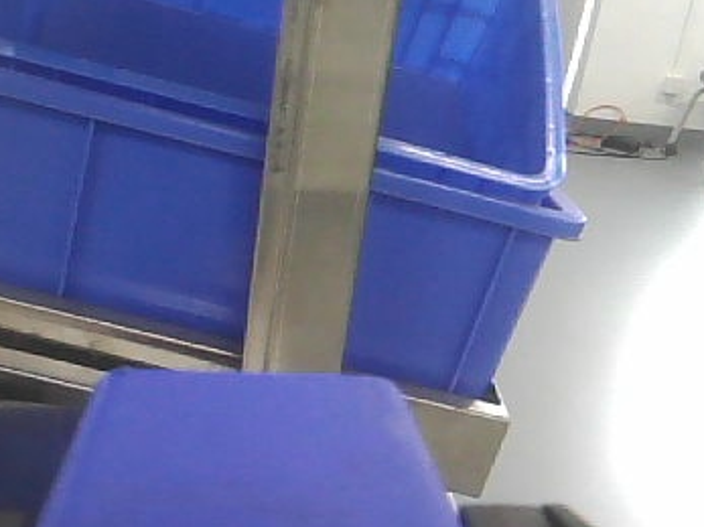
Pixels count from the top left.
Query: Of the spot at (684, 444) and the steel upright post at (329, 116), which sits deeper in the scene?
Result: The spot at (684, 444)
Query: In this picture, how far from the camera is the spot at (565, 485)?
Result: 210.3 cm
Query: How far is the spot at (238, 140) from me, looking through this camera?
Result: 62.5 cm
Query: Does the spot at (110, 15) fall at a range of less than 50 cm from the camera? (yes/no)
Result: No
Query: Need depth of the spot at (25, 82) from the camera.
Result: 60.8 cm
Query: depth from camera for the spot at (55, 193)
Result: 64.0 cm
